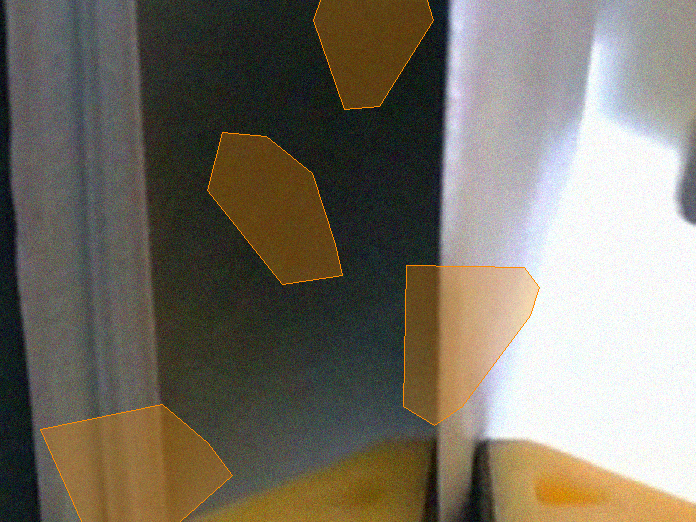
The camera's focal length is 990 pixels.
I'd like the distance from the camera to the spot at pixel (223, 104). From the viewpoint of this photo, the spot at pixel (223, 104) is 8.2 cm away.
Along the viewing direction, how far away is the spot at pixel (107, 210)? The picture puts the spot at pixel (107, 210) at a depth of 7.8 cm.
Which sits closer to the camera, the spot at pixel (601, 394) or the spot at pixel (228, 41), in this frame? Checking the spot at pixel (601, 394) against the spot at pixel (228, 41), the one with less depth is the spot at pixel (228, 41).
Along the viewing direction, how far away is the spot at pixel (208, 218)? Along the camera's viewing axis, the spot at pixel (208, 218) is 8.6 cm out.
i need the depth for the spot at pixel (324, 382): The camera's distance to the spot at pixel (324, 382) comes out to 10.6 cm.
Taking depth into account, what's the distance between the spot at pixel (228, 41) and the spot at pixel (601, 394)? As the crow flies, the spot at pixel (228, 41) to the spot at pixel (601, 394) is 11.2 cm.
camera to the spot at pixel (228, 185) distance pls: In this image, the depth of the spot at pixel (228, 185) is roughly 8.6 cm.
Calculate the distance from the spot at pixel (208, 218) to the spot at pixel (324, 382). distance from the spot at pixel (208, 218) to the spot at pixel (324, 382) is roughly 2.7 cm
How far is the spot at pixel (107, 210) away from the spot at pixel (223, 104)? Measured in 3D, the distance from the spot at pixel (107, 210) to the spot at pixel (223, 104) is 1.3 cm.
